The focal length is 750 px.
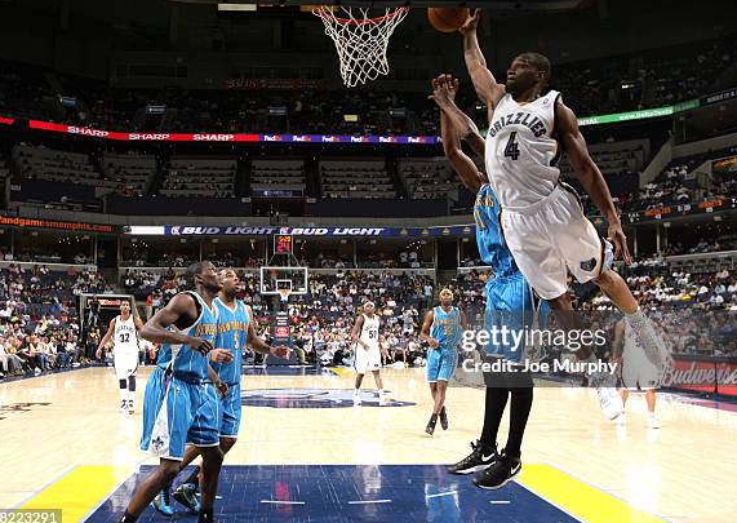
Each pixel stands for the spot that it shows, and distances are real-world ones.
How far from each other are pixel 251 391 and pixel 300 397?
66.7 inches

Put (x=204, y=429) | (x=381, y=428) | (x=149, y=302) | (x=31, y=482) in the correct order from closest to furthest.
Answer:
(x=204, y=429) < (x=31, y=482) < (x=381, y=428) < (x=149, y=302)

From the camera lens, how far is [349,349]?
1110 inches

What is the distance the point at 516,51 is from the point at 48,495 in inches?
1540

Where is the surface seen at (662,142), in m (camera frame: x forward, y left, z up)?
(37.29, -14.71, 5.93)

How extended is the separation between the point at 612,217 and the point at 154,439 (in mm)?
3951

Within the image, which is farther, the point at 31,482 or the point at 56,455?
the point at 56,455

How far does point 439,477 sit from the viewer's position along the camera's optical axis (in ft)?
26.3

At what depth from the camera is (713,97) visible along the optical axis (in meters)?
32.6

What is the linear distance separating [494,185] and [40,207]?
1357 inches

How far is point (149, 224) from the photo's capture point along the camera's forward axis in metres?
36.1

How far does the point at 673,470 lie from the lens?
8.21 metres

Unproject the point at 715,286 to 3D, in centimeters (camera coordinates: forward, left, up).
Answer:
(2376, -1105, -78)

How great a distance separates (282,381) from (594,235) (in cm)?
1827

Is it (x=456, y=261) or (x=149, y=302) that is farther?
(x=456, y=261)

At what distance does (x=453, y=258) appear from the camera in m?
39.1

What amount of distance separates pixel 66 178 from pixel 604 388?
36190mm

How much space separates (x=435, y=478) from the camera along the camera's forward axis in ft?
26.0

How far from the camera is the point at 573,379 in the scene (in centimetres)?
1971

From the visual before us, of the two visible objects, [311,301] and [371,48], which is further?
[311,301]

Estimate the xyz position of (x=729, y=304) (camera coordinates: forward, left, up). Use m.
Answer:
(21.27, -10.30, -1.21)

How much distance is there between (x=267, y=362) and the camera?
27989 mm

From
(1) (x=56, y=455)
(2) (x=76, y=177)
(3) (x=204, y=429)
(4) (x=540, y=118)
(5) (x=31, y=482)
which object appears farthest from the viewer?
(2) (x=76, y=177)
